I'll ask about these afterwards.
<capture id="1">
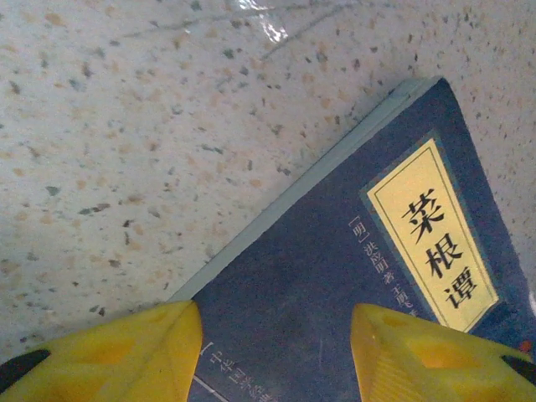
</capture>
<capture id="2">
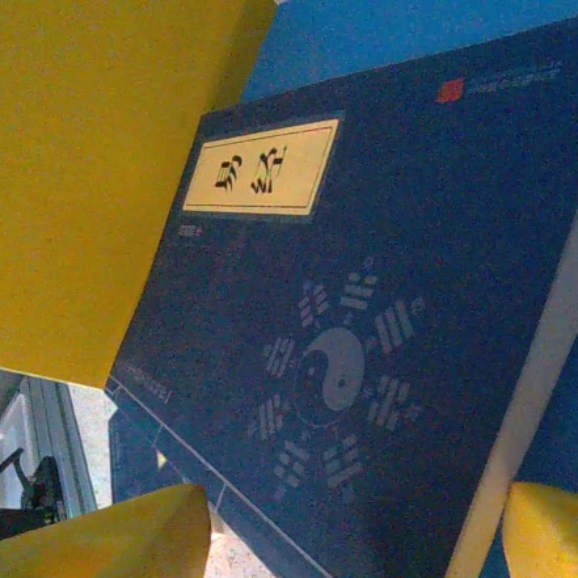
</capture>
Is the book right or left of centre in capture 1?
right
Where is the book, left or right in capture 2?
right
